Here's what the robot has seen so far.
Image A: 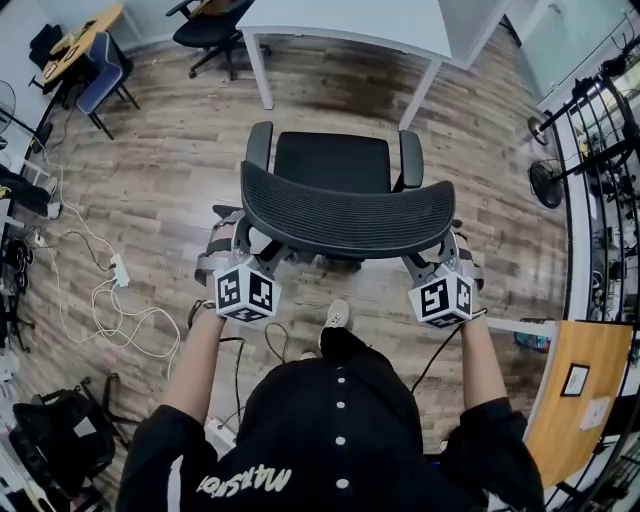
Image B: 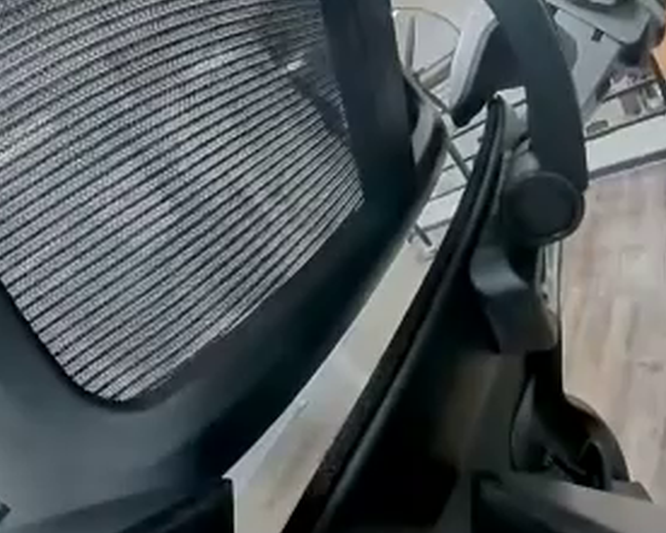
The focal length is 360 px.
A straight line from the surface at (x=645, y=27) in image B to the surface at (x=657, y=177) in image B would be 1.77 m long.
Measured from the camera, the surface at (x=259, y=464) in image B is 1.87 m away.
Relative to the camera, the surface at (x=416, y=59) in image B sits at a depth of 1.75 m.
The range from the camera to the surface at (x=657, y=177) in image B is 1.31 m.
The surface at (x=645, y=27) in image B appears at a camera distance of 0.15 m.
